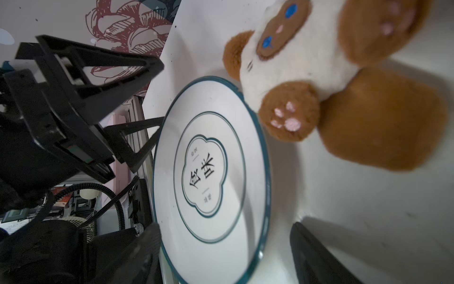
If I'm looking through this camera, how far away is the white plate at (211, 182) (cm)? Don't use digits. Fourteen centimetres.
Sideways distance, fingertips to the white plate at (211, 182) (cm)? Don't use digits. Left by one centimetre.
